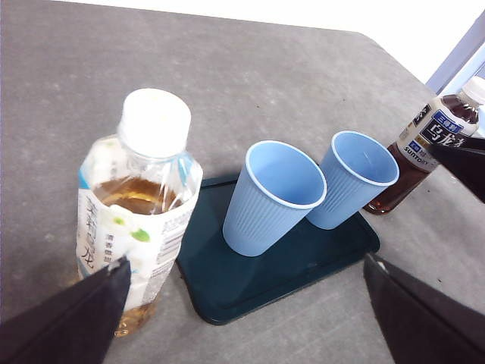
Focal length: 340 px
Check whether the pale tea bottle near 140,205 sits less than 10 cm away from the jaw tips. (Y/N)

Y

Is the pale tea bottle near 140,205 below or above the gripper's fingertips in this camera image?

above

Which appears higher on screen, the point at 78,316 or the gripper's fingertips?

the gripper's fingertips

